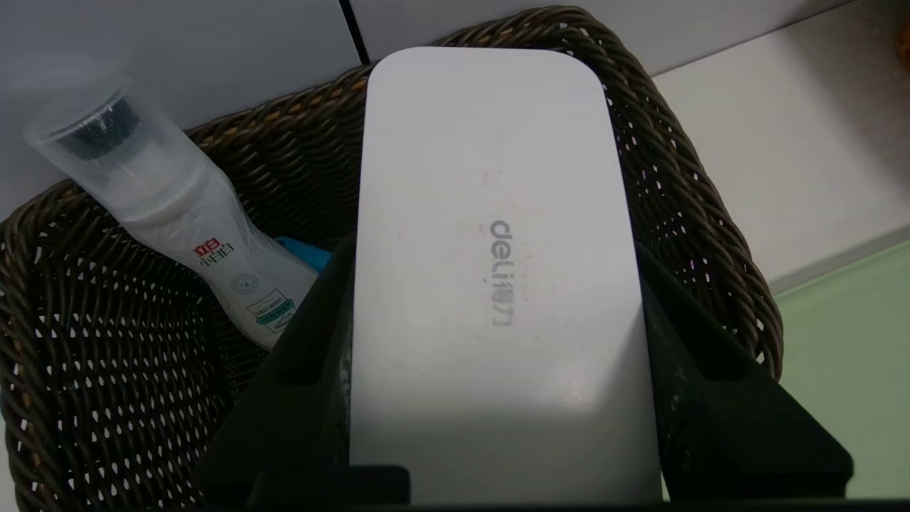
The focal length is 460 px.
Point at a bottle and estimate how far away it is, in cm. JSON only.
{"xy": [105, 137], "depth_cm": 15.5}
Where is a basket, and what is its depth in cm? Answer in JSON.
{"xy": [131, 361], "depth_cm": 22.7}
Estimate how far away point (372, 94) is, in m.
0.119
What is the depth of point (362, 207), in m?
0.106
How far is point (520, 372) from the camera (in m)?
0.094
